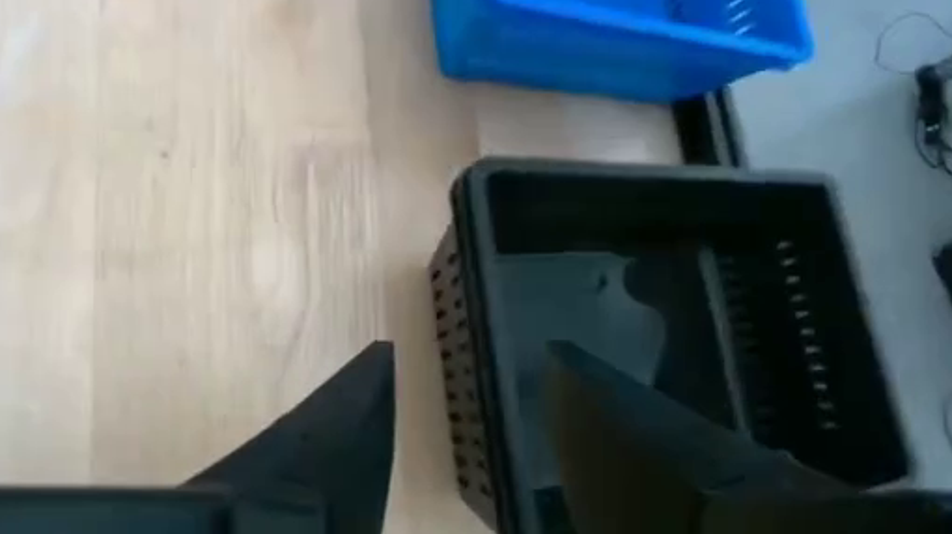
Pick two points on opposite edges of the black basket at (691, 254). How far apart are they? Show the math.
True span ≈ 15.7 cm
Edges: (447, 397), (853, 282)
Span in the image = √((853 − 447)² + (397 − 282)²) = 422 px
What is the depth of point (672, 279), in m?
0.257
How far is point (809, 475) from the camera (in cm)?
6.1
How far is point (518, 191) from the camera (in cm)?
18.4
